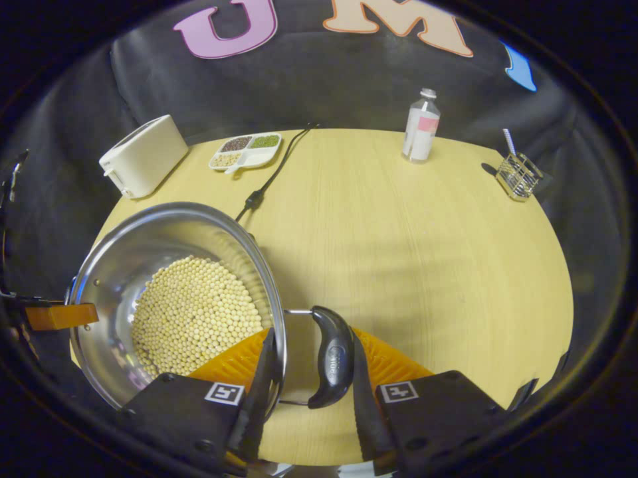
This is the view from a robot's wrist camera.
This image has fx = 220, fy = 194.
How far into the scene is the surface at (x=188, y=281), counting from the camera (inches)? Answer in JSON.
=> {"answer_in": 8.2}
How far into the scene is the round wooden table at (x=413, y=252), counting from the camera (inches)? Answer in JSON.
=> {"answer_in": 11.6}
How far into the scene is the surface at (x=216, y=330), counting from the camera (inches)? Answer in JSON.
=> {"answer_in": 6.9}
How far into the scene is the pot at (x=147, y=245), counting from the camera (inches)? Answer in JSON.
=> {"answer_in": 7.7}
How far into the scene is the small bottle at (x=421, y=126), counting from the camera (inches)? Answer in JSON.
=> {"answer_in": 13.3}
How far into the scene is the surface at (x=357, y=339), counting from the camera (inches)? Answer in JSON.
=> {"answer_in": 4.5}
